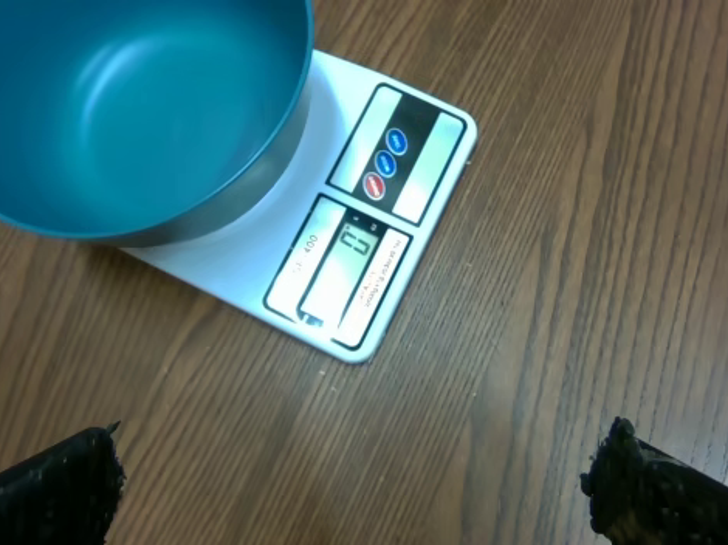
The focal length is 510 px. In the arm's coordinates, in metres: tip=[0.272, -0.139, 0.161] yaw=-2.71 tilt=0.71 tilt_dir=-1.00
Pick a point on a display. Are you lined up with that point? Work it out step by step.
Display: pixel (339, 265)
Going straight down, the gripper lands at: (401, 424)
Gap right in the image: about -0.030 m
Gap up in the image: about 0.080 m
Image right, in the arm's axes = (cos(yaw), sin(yaw)) = (cos(-2.71), sin(-2.71)) = (-0.908, -0.418)
Image up, in the arm's axes = (-sin(yaw), cos(yaw)) = (0.418, -0.908)
Move = gap right * image right + gap up * image up = -0.030 * (-0.908, -0.418) + 0.080 * (0.418, -0.908) = (0.061, -0.060) m
Goal = tip + move = (0.272, -0.139) + (0.061, -0.060) = (0.333, -0.199) m
Distance to move = sqrt(0.061^2 + (-0.060)^2) = 0.086 m
Lined up (within 0.02 m)? 0.086 >= 0.02, so no
